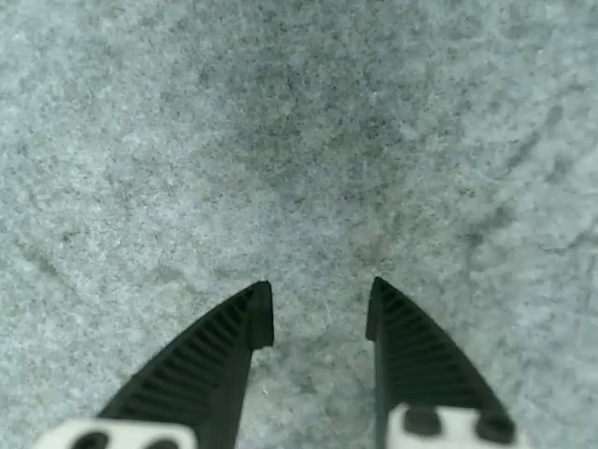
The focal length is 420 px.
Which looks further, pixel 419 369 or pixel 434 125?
pixel 434 125

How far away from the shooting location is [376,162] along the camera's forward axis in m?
0.15

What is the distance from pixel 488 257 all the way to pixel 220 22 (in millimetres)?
126

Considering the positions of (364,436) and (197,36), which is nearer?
(197,36)

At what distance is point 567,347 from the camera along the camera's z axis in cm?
17.0

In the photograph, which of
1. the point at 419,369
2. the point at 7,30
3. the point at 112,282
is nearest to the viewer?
the point at 419,369

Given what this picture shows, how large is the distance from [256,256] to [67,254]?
7.1cm

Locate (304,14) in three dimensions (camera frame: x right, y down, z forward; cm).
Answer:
(0.2, -6.8, 13.6)

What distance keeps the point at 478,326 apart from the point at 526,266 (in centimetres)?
3.0

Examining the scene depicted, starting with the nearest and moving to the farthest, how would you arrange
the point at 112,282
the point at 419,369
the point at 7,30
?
the point at 419,369
the point at 7,30
the point at 112,282

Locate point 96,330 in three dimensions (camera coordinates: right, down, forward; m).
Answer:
(-0.080, 0.042, 0.169)

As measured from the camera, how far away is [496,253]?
0.16 m

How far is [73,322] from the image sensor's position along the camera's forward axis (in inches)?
6.63

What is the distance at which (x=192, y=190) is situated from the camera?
0.15 meters

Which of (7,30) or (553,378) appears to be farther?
(553,378)

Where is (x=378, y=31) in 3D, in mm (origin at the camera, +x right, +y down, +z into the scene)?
(26, -63, 137)

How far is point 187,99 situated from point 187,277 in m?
0.07

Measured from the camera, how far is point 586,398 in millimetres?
178

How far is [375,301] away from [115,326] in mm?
107

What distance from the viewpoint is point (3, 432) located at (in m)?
0.18

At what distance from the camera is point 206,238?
6.21 inches

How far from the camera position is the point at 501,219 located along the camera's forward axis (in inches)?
6.09

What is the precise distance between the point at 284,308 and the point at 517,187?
0.317 feet
